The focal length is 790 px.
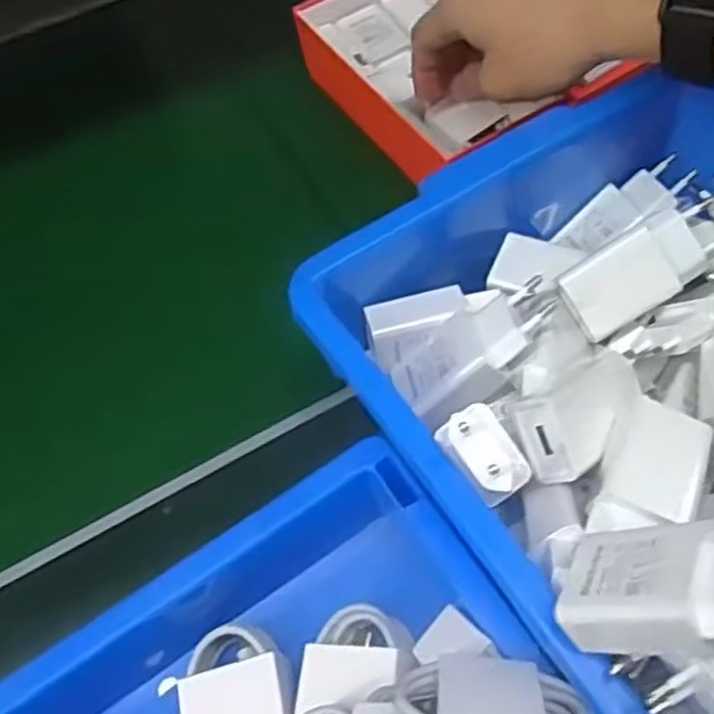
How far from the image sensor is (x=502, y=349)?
33.1 centimetres

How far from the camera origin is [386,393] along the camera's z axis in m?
0.314

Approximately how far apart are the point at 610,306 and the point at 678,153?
11.9cm

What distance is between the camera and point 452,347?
345 mm

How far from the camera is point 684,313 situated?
346mm

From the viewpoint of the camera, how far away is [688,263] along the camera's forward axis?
0.339 m

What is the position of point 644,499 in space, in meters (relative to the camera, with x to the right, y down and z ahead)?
(0.106, 0.052, 0.278)

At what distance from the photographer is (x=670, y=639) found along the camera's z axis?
0.733 ft

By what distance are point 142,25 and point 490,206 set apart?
826mm

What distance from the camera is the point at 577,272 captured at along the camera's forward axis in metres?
0.344

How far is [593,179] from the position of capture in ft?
1.354

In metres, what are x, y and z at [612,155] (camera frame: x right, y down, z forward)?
(0.139, -0.109, 0.408)

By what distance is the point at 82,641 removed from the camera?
1.027 ft

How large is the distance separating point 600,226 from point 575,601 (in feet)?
0.744

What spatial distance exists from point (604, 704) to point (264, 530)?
0.145 m

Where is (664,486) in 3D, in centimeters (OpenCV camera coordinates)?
(11.5, 4.8, 28.0)
